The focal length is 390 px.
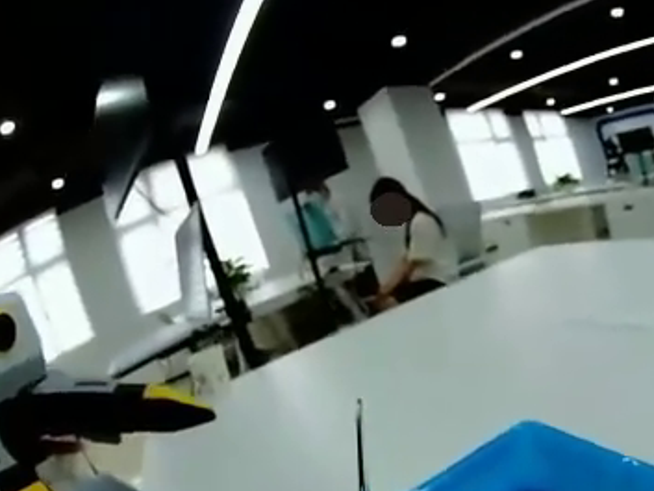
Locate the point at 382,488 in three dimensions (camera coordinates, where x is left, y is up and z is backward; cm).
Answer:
(-4.1, -18.4, -25.5)

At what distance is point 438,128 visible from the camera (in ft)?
14.09

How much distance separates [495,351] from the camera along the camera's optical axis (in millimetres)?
449

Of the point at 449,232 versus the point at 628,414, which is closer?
the point at 628,414

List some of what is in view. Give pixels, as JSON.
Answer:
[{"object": "thin tweezers", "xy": [358, 456]}]

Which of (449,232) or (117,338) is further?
(117,338)

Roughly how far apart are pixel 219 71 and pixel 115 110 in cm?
224.1

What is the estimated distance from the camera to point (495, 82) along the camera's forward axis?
15.203 ft

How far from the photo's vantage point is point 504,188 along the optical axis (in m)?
5.28

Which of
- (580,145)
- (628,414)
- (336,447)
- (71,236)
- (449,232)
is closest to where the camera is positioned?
(628,414)

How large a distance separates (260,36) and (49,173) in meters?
2.47

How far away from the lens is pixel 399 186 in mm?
2130

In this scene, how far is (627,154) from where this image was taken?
4222 millimetres

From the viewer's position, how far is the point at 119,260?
12.890 ft

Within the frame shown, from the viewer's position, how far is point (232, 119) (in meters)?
4.22

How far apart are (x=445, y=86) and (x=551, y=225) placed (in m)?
2.58

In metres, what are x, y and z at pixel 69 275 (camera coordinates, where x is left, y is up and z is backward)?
(2.876, -0.149, -3.690)

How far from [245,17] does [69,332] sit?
355.4cm
